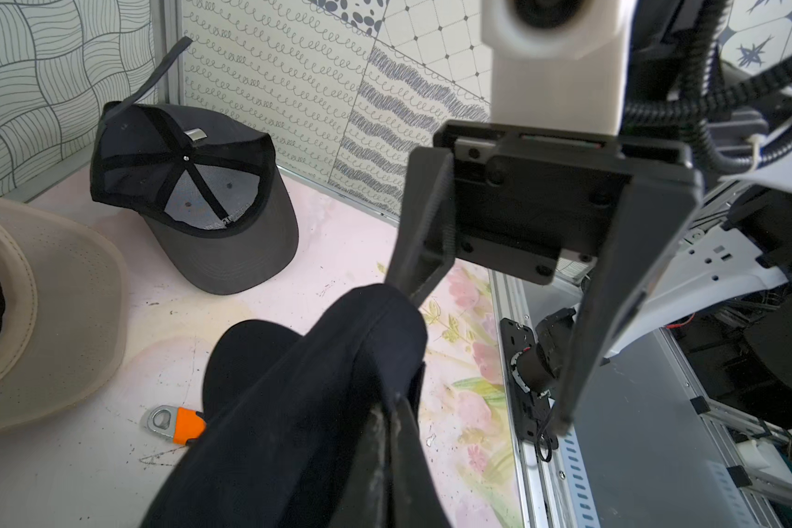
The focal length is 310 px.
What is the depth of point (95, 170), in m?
0.358
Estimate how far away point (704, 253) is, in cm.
33.6
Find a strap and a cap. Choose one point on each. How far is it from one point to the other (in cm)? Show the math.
Strap: pixel (184, 41), depth ≈ 35.9 cm
Cap: pixel (181, 165), depth ≈ 47.9 cm
Offset across the image ≈ 13.4 cm
Depth offset = 47.9 − 35.9 = 12.0 cm
Total distance = √(offset across the image² + depth offset²) = √(13.4² + 12.0²) = 18.0 cm
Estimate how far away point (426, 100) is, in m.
0.573
